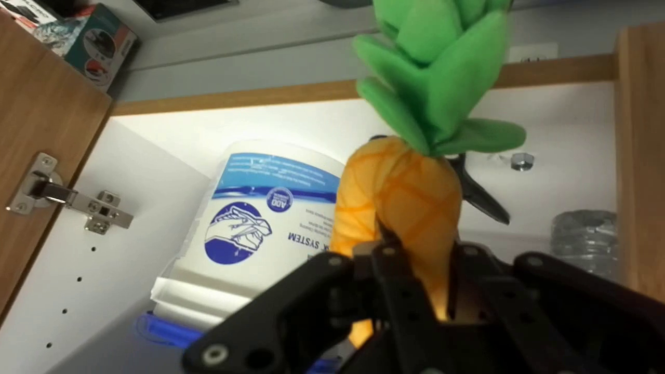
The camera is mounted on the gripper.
1. Camera-to-white tub at pixel (260,224) range?
(A) 10.1 cm (B) 32.8 cm (C) 59.4 cm (D) 18.2 cm
(B) 32.8 cm
2. Along the viewing direction, how far away is the cabinet door at pixel (42,119)?
(A) 34.1 cm (B) 23.9 cm
(A) 34.1 cm
3. the toy pineapple at pixel (397,202) or the point at (178,235) nearer to camera
(A) the point at (178,235) (B) the toy pineapple at pixel (397,202)
(B) the toy pineapple at pixel (397,202)
4. Which is the closer of the two, the point at (202,163) or the point at (610,288)?
(A) the point at (610,288) (B) the point at (202,163)
(A) the point at (610,288)
5. From the camera, how far is the point at (161,70)?
(A) 107.8 cm (B) 169.9 cm
(A) 107.8 cm
6. Depth-wise, the point at (244,242) or the point at (539,238): which comes first?
(A) the point at (539,238) (B) the point at (244,242)
(B) the point at (244,242)
7. What's the distance from my viewpoint to the point at (108,279)?
(A) 19.3 cm (B) 40.8 cm
(B) 40.8 cm
